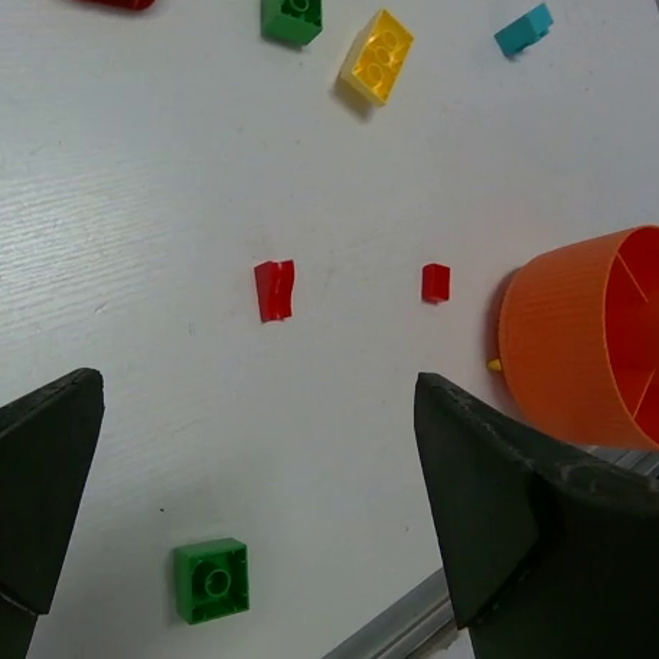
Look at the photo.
**Question:** If I nudge the gripper to the left, will it move toward the orange tray located at (619,333)? Return a boolean.
**Answer:** false

**Question:** which direction should the gripper slide sideways so it gets closer to the green brick located at (211,568)?
**Answer:** left

**Question:** Relative to the photo, should the orange tray located at (619,333) be pushed down or up so it arrives at the green brick located at (211,568)?
**Answer:** down

